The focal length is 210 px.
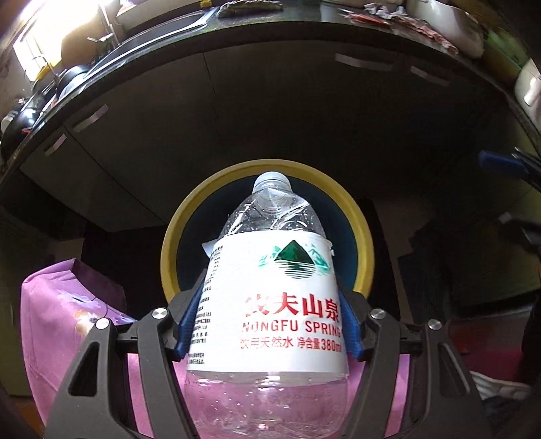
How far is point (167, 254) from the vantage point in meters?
0.215

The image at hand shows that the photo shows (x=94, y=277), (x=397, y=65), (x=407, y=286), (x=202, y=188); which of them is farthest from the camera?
(x=407, y=286)

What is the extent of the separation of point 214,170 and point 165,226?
499mm

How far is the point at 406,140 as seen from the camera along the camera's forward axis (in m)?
0.505

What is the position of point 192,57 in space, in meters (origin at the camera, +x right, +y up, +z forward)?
(-0.134, 0.292, 0.265)

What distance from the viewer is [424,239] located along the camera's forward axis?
2.754ft

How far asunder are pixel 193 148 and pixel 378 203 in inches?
33.50

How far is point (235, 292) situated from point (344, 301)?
1.92 inches

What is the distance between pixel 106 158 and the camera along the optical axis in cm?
44.1

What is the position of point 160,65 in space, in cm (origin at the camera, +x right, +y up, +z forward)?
(-19.8, 28.5, 26.1)

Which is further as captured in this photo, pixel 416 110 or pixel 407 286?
pixel 407 286

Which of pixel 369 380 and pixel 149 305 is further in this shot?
pixel 149 305

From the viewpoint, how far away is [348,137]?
0.504 meters

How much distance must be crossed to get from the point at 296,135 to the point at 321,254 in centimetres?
46.4

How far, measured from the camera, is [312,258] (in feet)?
0.284

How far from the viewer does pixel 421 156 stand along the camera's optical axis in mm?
580

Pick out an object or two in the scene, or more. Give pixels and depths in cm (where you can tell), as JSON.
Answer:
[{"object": "clear empty water bottle", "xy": [274, 304]}, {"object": "yellow-rimmed bin", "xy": [366, 250], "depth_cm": 19.8}]

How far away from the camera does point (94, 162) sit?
440mm
